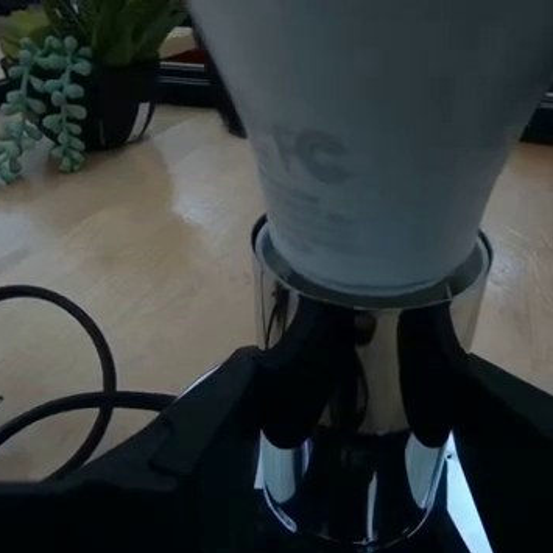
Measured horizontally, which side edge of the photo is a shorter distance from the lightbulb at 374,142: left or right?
right
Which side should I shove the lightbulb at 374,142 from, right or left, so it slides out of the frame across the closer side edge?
left
